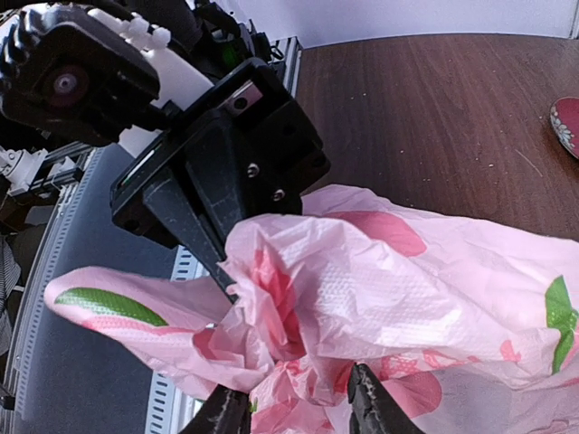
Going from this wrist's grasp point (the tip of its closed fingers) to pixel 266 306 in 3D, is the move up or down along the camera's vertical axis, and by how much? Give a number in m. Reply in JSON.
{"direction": "up", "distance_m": 0.029}

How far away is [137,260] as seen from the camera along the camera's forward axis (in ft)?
1.40

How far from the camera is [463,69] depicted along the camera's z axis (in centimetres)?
44.9

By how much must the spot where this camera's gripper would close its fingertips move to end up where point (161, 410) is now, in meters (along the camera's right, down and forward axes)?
(-0.165, 0.187, 0.209)

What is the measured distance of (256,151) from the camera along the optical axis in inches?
5.51

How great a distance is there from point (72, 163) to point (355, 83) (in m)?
0.71

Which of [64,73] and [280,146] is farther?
[280,146]

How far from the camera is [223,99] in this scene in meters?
0.13

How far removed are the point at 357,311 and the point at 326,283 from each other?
13 millimetres

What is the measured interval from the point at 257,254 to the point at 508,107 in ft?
1.62

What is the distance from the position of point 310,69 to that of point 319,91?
0.08 meters

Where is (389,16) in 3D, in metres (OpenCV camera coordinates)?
(0.206, -0.428, 0.546)

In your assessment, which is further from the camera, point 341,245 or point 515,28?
point 515,28

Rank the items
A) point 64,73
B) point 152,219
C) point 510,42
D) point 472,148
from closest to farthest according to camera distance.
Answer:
1. point 64,73
2. point 152,219
3. point 472,148
4. point 510,42

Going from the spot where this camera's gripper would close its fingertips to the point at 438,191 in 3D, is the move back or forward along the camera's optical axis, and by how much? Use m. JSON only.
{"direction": "forward", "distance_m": 0.259}

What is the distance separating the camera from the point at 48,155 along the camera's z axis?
0.72 m

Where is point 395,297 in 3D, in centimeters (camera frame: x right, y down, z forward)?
(3.0, 2.4, 8.4)

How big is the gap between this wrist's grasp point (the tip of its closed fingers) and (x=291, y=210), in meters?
0.08

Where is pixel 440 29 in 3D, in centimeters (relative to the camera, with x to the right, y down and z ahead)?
(33.2, -42.1, 55.5)

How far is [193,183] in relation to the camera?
107 millimetres

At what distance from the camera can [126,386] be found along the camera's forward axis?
327 millimetres

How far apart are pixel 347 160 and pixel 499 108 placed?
0.27 metres

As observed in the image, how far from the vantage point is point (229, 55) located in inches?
8.38

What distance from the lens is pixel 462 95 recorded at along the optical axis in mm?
419

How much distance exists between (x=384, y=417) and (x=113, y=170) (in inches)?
26.42

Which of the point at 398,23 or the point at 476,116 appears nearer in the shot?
the point at 476,116

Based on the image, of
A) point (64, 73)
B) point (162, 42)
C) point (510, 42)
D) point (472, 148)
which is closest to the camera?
point (64, 73)
